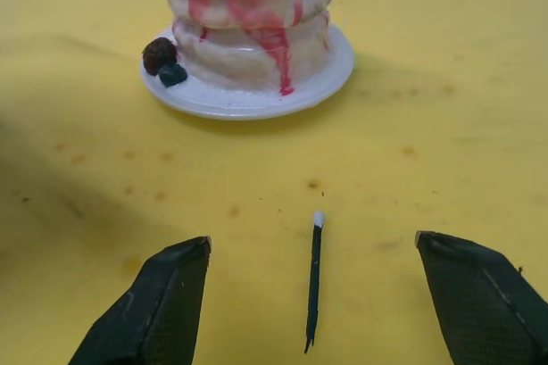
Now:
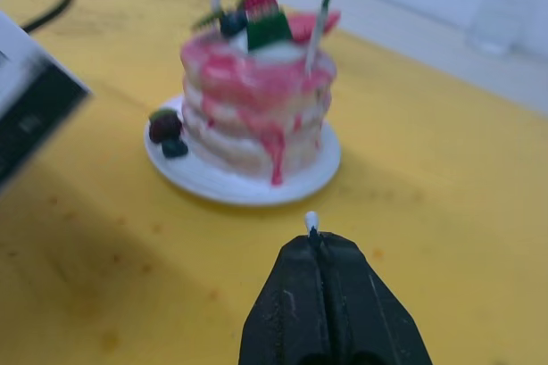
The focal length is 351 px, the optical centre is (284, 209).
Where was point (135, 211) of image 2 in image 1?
[142, 144]
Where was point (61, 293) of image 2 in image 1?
[78, 229]
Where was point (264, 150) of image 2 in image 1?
[266, 53]
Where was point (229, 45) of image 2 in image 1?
out of view
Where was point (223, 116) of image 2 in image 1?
[214, 18]
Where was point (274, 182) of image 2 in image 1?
[284, 91]
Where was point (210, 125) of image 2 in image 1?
[203, 37]
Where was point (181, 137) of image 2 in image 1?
[178, 63]
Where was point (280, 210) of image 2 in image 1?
[296, 122]
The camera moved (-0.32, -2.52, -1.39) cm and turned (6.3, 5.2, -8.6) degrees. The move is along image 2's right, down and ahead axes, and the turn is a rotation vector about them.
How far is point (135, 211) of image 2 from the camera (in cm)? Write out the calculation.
Match in image 1: (142, 144)
Lens distortion: small
Corrected for the turn = (142, 144) rotated by (-6.3, -5.2, 8.6) degrees = (115, 158)
Disparity in y = 158 − 211 = -53 px
Pixels from centre = 158 − 209 = -51 px
Depth = (focal length × move down − pixels from centre × move ahead) / disparity = (351 × (-2.52) − (-51) × (-1.39)) / (-53) = (-884.52 − 70.89) / (-53) = -955.41 / (-53) = 18.0 cm
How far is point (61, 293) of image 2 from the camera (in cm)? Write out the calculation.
Match in image 1: (78, 229)
Lens distortion: small
Corrected for the turn = (78, 229) rotated by (-6.3, -5.2, 8.6) degrees = (27, 235)
Disparity in y = 235 − 293 = -58 px
Pixels from centre = 235 − 209 = 26 px
Depth = (focal length × move down − pixels from centre × move ahead) / disparity = (351 × (-2.52) − 26 × (-1.39)) / (-58) = (-884.52 − (-36.14)) / (-58) = -848.38 / (-58) = 14.6 cm
